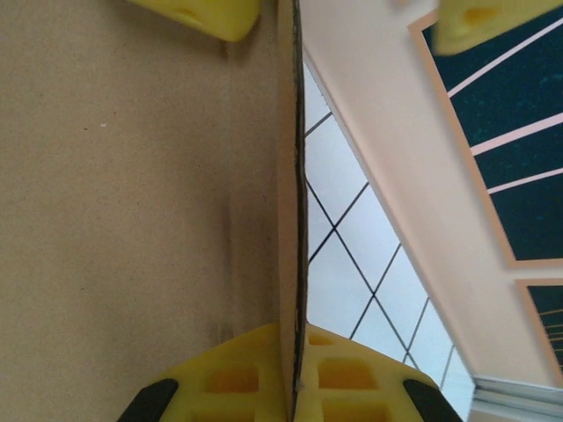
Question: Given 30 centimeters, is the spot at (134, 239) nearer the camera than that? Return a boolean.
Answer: True

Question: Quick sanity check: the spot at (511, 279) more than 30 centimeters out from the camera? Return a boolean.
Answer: True

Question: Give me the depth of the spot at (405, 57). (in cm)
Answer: 37.1

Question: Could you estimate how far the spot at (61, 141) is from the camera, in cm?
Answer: 15.7

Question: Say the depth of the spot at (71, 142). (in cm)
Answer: 16.0

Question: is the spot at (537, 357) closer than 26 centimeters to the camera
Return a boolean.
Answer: False

